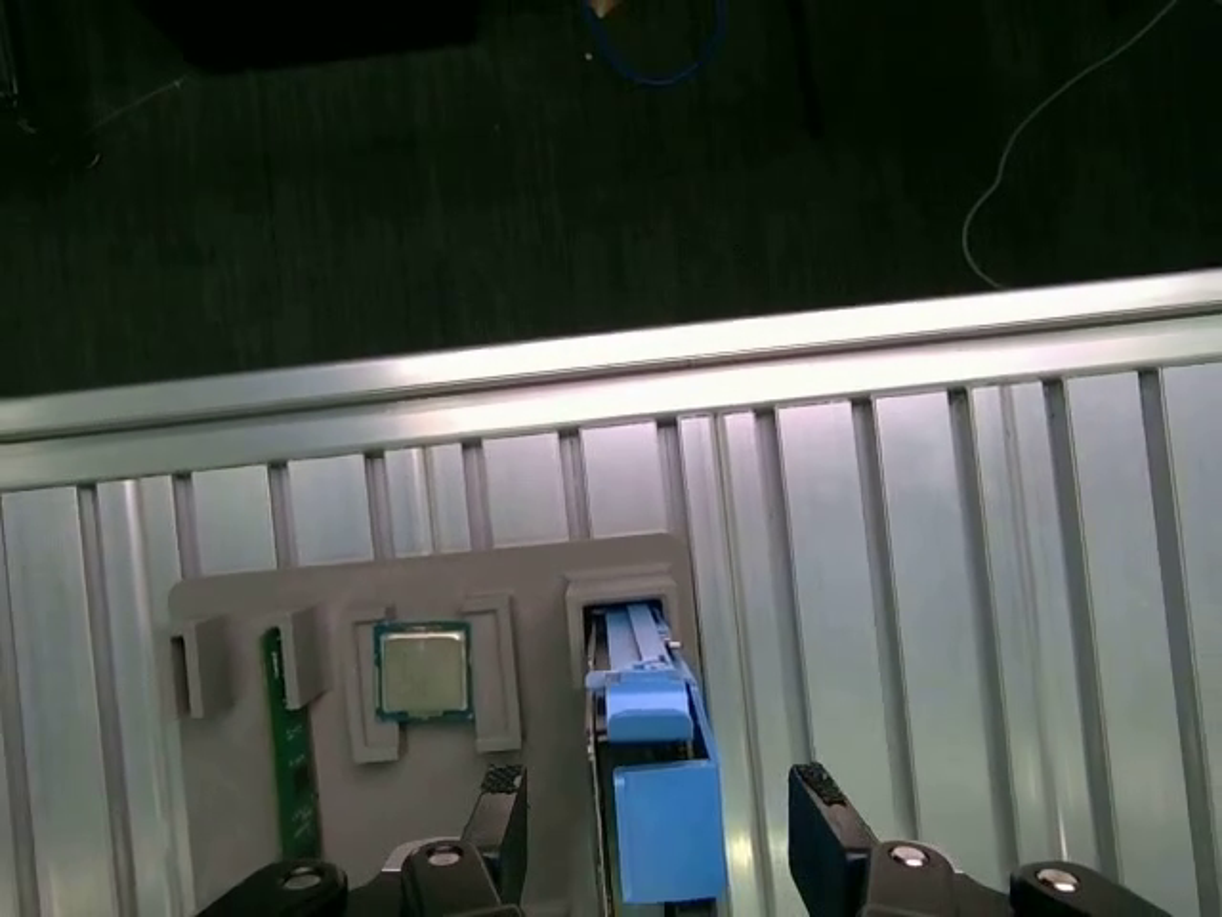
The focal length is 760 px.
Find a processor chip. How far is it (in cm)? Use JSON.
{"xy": [422, 669], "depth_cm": 28.3}
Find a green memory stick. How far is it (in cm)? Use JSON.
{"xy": [293, 747], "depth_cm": 27.9}
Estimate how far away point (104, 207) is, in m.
1.111
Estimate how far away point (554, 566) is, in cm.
29.6
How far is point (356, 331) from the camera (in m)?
1.106
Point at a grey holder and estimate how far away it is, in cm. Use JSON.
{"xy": [231, 614], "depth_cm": 29.3}
